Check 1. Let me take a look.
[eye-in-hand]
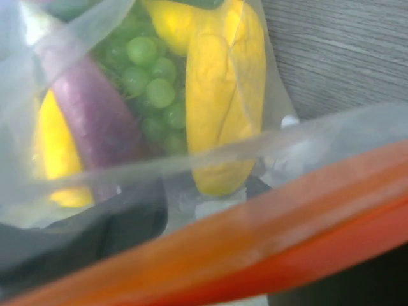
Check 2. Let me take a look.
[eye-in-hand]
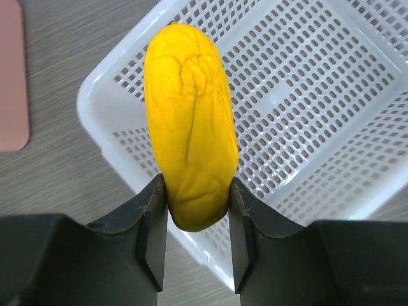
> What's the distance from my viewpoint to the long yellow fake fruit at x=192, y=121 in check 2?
0.121 m
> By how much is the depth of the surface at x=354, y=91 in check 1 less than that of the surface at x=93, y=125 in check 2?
0.082 m
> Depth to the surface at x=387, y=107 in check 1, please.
0.146 m
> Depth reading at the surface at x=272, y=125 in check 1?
0.159 m
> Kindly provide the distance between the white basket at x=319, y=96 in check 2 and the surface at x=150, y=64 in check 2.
0.261 m
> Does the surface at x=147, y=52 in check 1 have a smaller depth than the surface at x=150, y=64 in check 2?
no
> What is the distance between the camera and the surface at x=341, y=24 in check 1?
0.154 m
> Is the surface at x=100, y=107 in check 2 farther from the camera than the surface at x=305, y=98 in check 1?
yes
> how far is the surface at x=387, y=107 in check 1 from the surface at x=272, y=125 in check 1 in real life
0.067 m
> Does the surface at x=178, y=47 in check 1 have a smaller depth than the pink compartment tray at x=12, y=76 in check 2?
yes
